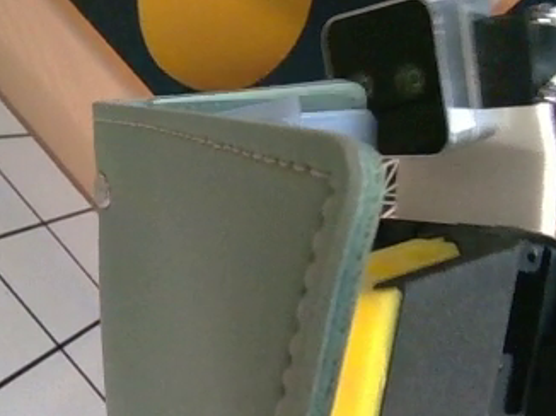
Input: What's the camera's distance to the spot at pixel (500, 89)?
A. 9.2 cm
B. 18.4 cm
Output: B
Input: Distance between the spot at pixel (500, 415) and the spot at pixel (248, 16) please
A. 40.9 cm
B. 57.9 cm
Output: B
Input: Which is the more distant of the spot at pixel (415, 232) and the spot at pixel (248, 16)?
A. the spot at pixel (415, 232)
B. the spot at pixel (248, 16)
Output: B
Input: Tell me by how much the spot at pixel (249, 57) is farther from the camera than the spot at pixel (398, 295).
A. 117.0 cm
B. 55.5 cm
C. 246.3 cm
Output: B
Input: Relative to the camera, is the spot at pixel (500, 415) farther off than the spot at pixel (500, 24)?
A. Yes
B. No
Output: B
Input: Estimate, in the real 3D scene, the distance from the spot at pixel (500, 89) to the spot at pixel (415, 232).
A. 2.6 cm
B. 1.6 cm
C. 4.3 cm
D. 6.9 cm
Output: C
